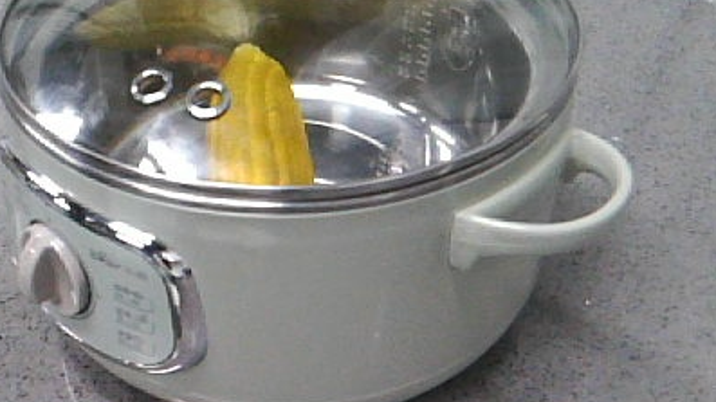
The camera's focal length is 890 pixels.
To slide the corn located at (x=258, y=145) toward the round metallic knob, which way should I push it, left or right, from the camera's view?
left
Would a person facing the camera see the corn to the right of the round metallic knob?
no
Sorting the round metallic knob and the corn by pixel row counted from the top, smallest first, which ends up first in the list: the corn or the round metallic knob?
the corn
